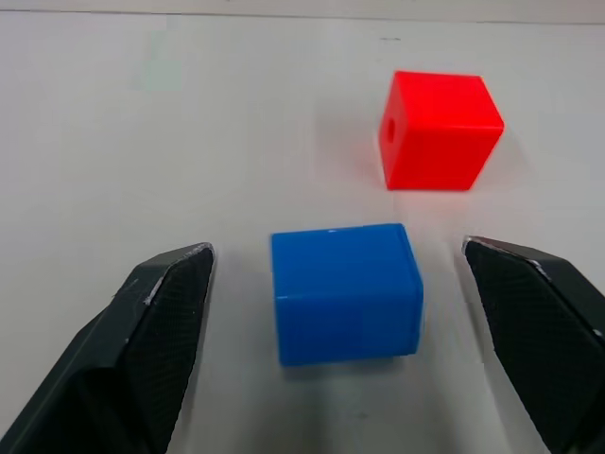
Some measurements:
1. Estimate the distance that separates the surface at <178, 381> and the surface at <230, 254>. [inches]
1.7 inches
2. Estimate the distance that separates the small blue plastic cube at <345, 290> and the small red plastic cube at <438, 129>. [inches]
2.4 inches
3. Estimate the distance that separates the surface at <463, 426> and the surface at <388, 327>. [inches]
1.3 inches
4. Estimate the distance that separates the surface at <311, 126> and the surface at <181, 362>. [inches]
4.1 inches
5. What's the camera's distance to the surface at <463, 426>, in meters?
0.087 meters
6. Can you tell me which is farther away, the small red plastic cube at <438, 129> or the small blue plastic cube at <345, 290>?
the small red plastic cube
